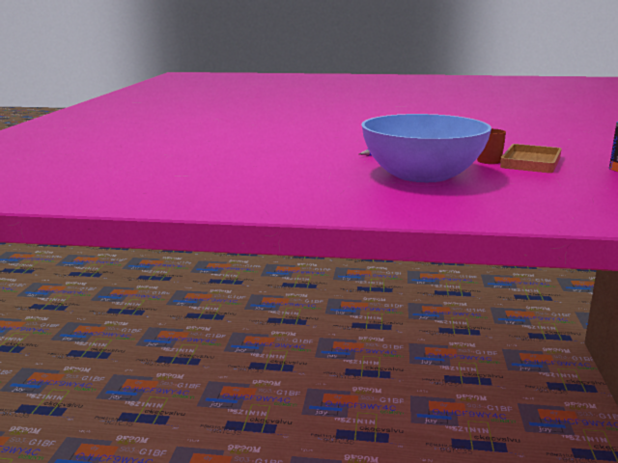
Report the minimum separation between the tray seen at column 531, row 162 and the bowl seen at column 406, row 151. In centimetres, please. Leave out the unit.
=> 4.3
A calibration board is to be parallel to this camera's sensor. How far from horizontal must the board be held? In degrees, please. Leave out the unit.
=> 70
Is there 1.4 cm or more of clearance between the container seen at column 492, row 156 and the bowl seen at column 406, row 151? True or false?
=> true
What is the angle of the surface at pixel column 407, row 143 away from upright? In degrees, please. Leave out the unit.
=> 9
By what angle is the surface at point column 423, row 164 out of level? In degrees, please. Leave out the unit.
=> 59
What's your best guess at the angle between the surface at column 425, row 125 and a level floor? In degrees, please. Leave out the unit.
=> 74
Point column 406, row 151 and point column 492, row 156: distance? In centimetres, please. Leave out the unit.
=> 16.0
